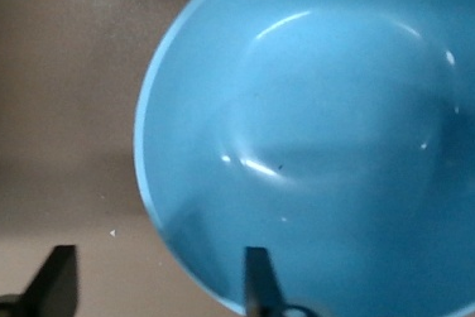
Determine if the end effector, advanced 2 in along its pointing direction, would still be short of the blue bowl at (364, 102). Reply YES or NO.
NO.
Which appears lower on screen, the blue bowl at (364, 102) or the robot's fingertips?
The robot's fingertips.
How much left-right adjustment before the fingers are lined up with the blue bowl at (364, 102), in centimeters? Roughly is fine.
Right: 8 cm.
